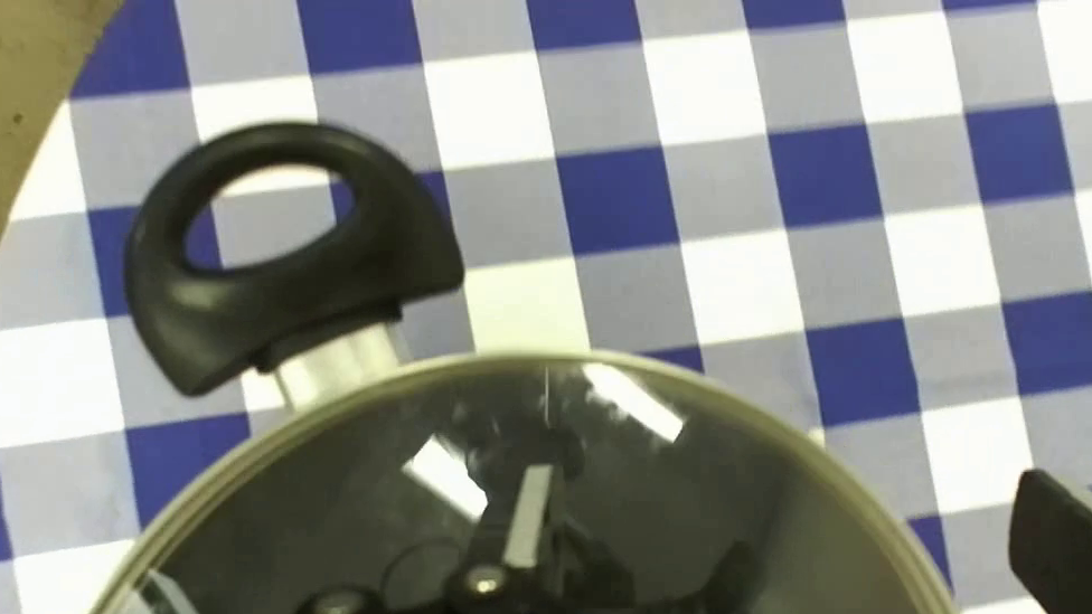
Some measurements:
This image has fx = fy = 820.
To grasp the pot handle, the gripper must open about 2 inches.
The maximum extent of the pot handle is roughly 3 inches.
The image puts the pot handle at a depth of 8 inches.
